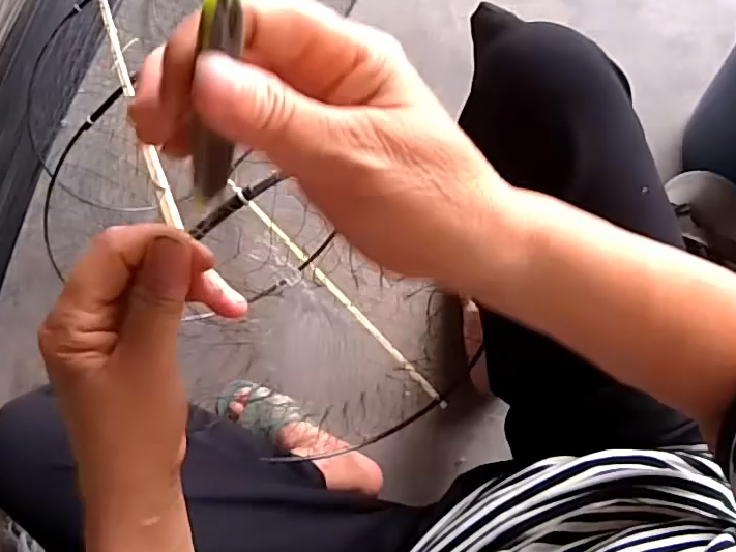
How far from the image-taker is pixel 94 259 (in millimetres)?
232

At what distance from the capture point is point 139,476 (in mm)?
238

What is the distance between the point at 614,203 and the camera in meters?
0.37

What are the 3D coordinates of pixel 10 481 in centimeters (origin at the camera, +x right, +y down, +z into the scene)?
(-24.4, 14.7, 37.8)

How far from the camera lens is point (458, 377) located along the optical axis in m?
0.76

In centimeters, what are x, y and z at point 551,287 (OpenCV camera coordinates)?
(6.9, 0.5, 23.3)

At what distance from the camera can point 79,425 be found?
0.761 ft

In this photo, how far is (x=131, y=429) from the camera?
0.23 meters

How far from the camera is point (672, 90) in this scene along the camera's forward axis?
801 millimetres

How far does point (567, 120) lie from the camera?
37.9 cm

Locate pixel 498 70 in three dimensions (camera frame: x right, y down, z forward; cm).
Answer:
(8.7, -13.3, 39.7)

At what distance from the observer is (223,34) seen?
15.9 centimetres
